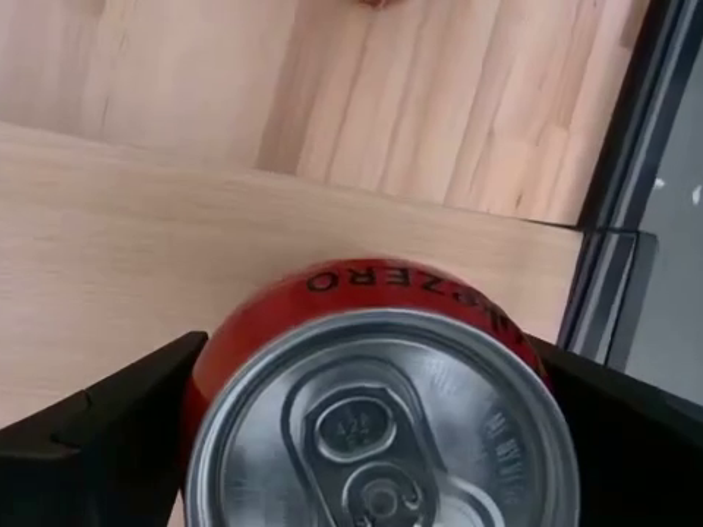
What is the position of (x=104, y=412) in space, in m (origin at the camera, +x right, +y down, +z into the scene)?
(-0.035, 0.021, 0.065)

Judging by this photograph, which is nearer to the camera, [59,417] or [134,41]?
[59,417]

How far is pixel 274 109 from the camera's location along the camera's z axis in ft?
1.027

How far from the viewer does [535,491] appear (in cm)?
7.6

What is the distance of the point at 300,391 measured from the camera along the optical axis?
71mm

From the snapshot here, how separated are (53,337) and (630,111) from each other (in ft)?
1.437

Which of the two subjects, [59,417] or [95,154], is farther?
[95,154]

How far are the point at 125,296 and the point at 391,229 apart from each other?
10.7cm

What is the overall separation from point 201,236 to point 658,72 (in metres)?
0.405

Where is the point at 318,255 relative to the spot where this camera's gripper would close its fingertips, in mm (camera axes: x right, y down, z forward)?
(-15, -23, 80)

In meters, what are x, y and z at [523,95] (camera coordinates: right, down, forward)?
(0.132, -0.130, 0.380)

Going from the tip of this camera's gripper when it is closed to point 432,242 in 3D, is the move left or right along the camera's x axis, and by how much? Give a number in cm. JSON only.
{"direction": "right", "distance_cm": 3.3}

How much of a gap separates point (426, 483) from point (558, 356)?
36 mm

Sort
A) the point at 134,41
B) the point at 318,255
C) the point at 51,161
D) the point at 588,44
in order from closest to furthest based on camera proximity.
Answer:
1. the point at 51,161
2. the point at 318,255
3. the point at 134,41
4. the point at 588,44

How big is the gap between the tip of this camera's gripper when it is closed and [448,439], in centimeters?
3.8

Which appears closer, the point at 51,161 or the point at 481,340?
the point at 481,340

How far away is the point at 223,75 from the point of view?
0.977 ft

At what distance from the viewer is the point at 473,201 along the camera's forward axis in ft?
1.249

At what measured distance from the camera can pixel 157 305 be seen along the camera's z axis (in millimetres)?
171

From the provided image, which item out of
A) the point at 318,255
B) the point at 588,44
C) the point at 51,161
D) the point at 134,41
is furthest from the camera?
the point at 588,44

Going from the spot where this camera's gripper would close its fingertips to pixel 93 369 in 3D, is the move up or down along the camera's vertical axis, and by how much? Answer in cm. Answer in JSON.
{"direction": "down", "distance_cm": 1.9}

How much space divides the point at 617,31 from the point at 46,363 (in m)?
0.460

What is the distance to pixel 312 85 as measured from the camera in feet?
1.049

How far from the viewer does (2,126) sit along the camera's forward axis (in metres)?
0.145

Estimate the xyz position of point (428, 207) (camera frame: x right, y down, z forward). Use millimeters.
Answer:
(32, -24, 205)

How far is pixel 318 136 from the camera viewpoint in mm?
327

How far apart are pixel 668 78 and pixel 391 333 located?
444mm
